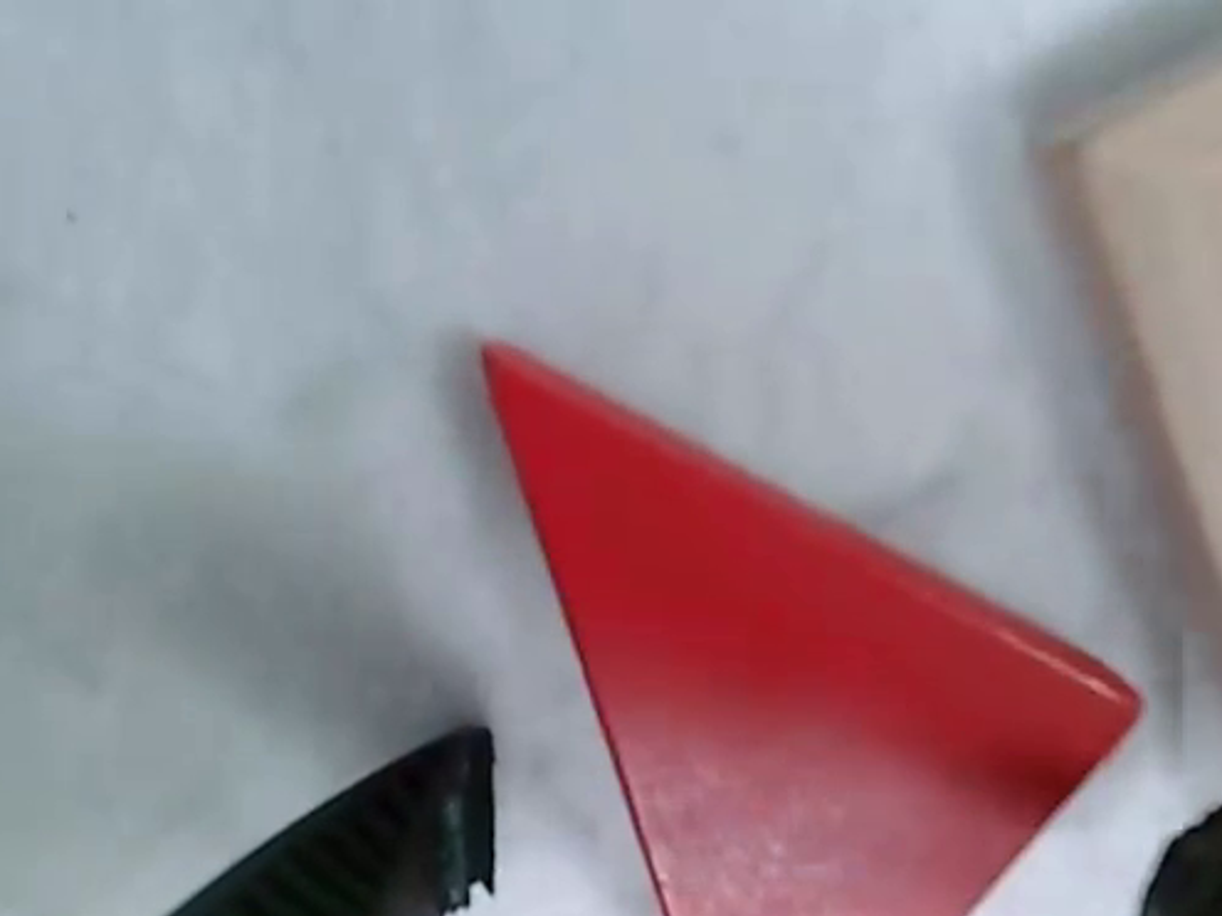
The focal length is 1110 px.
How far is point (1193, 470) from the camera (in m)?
0.10
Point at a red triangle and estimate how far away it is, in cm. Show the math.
Pixel: (808, 717)
Endpoints: (610, 754), (1020, 618)
Apparent size = sqrt((1020 - 610)**2 + (754 - 618)**2) = 432 px
True size ~ 4.4 cm
Distance = focal length * true size / apparent size = 1110 * 4.4 / 432 = 11.3 cm
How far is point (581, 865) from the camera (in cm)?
13.0
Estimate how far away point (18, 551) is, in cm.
11.5
